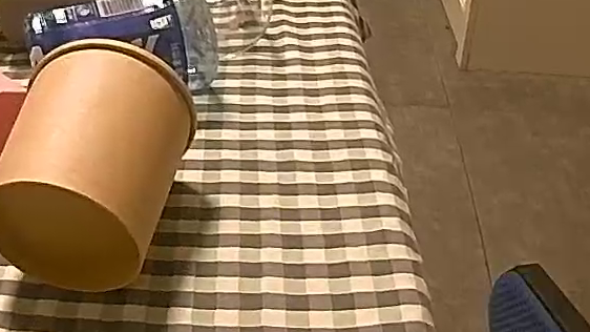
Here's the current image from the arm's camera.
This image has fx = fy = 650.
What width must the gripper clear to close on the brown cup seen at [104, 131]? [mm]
73 mm
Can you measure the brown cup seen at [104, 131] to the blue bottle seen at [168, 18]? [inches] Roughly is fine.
5 in
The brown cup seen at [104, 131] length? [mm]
117 mm
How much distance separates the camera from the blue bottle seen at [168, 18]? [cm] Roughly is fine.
37 cm
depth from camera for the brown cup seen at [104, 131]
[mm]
264 mm
